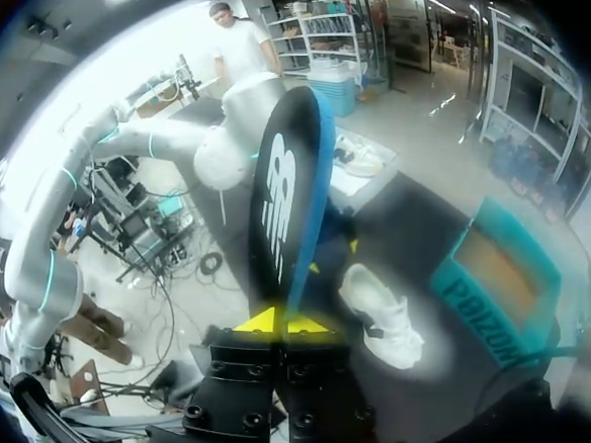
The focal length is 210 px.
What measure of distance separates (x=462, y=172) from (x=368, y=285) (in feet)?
6.950

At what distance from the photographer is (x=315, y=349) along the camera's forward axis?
71 millimetres

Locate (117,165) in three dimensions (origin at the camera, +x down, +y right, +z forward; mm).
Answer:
(-1099, -3254, 2843)

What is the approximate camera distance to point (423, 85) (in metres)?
3.012

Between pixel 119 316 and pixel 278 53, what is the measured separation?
561.0 cm

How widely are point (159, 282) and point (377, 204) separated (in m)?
1.804

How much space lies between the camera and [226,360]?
0.226 feet

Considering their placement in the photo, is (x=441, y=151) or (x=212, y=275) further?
(x=441, y=151)

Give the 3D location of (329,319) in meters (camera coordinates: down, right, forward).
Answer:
(0.248, 0.089, 0.501)

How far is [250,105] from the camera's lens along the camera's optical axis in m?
0.259

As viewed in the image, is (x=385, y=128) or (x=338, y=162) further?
(x=385, y=128)

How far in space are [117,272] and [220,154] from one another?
2.587 m

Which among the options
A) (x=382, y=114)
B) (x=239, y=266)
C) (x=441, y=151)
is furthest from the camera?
(x=382, y=114)

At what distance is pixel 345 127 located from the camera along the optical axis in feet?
7.969

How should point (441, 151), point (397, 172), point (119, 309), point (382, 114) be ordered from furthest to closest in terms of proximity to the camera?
point (382, 114), point (441, 151), point (119, 309), point (397, 172)

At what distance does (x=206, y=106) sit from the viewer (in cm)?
180.8

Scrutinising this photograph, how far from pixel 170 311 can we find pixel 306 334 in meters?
1.798

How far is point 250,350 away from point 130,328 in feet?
7.235

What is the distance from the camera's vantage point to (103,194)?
1.361m

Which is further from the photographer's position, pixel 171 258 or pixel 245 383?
pixel 171 258

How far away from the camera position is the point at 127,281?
169.3cm

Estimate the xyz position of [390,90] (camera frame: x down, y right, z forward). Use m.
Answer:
(-2.293, 1.676, 2.957)

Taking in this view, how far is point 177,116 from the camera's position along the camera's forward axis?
1950 millimetres
